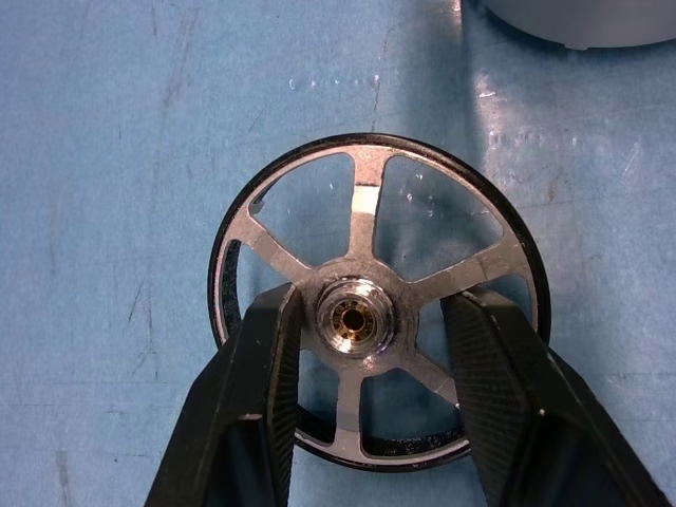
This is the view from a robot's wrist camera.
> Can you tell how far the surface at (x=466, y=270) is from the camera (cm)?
10.3 cm
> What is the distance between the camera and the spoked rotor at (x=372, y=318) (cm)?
10.0 cm
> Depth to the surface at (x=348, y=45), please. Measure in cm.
14.9 cm
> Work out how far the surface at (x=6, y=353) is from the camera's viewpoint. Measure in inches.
6.8 in
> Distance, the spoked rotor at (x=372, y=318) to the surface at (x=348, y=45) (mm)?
103 mm
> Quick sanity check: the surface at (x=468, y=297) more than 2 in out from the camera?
yes
